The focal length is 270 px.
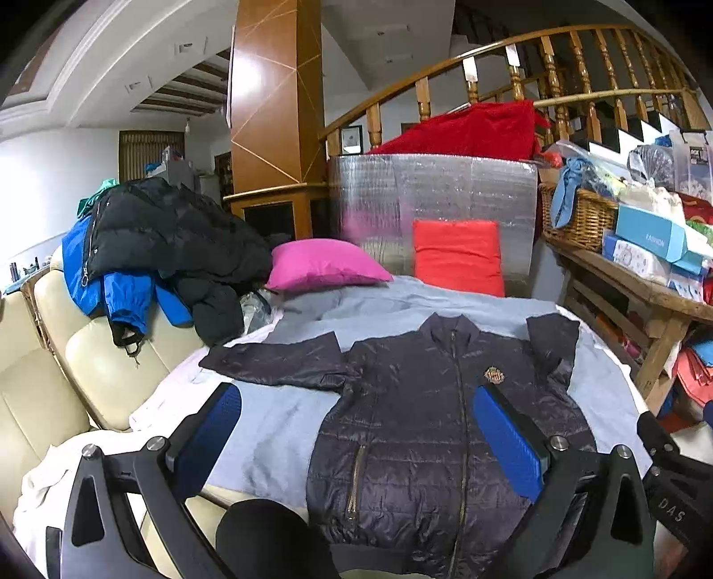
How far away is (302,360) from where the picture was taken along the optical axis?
0.60 metres

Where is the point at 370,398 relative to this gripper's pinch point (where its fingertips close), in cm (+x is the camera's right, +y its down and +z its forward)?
(2.8, 14.6, 38.3)

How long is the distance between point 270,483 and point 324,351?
1.031 ft

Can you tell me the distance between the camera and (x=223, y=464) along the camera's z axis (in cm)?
39.3

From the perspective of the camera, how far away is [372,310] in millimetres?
890

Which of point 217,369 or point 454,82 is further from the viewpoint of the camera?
point 454,82

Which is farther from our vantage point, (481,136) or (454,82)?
(454,82)

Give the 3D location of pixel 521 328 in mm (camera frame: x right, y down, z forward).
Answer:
(485, 64, 698)

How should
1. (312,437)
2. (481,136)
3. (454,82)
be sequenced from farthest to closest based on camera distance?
(454,82), (481,136), (312,437)

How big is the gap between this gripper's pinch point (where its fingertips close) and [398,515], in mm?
326

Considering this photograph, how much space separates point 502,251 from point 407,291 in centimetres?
60.1

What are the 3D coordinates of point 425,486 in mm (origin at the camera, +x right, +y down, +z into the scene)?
(103, 267, 333)

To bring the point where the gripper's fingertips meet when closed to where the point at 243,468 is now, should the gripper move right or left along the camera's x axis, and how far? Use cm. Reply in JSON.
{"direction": "left", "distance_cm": 19.5}

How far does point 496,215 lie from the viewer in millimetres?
1109

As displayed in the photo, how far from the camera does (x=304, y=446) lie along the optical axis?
432 mm

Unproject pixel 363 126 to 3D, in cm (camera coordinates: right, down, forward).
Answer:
(12.7, -310.8, 400.9)

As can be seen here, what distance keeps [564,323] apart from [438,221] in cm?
74.3

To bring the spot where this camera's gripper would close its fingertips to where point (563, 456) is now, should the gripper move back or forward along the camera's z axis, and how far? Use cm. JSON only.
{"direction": "back", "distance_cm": 7.5}

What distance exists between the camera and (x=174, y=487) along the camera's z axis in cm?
5.4

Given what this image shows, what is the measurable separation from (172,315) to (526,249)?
4.733 ft

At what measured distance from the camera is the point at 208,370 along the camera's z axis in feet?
2.13

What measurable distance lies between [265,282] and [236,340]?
9.30 inches

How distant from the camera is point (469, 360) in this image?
594mm

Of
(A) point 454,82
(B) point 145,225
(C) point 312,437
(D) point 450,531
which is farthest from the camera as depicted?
(A) point 454,82

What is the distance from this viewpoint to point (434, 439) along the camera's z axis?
40.5 cm

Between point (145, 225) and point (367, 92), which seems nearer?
point (145, 225)

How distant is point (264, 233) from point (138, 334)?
807mm
